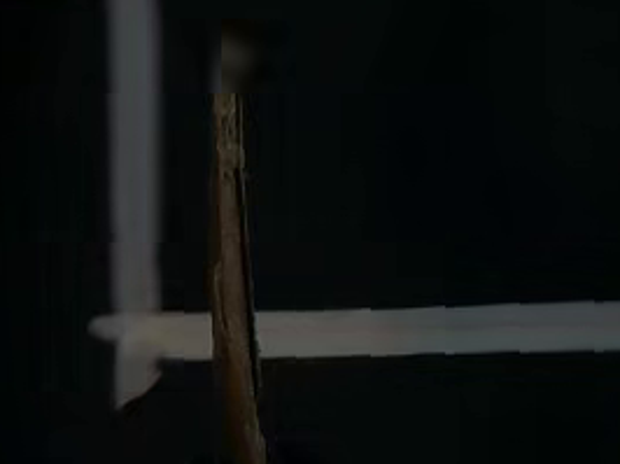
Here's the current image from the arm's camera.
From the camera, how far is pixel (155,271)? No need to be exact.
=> 676 mm
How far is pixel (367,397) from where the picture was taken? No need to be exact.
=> 680 mm
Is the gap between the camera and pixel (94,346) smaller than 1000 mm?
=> Yes
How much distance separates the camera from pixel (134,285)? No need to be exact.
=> 672 mm
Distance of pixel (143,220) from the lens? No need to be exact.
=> 688 mm
